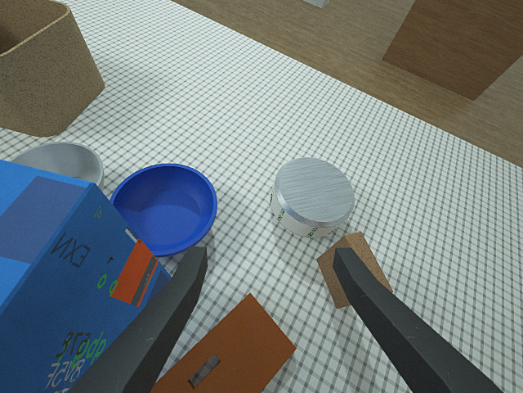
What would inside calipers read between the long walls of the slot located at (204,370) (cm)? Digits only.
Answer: 0.7
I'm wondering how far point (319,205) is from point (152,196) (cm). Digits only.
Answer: 16.7
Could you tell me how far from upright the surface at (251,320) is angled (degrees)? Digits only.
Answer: 90
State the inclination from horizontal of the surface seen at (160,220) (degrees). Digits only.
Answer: 0
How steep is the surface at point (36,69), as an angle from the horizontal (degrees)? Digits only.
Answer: 90
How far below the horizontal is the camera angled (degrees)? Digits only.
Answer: 58
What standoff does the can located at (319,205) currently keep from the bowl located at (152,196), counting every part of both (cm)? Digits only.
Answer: 5.7
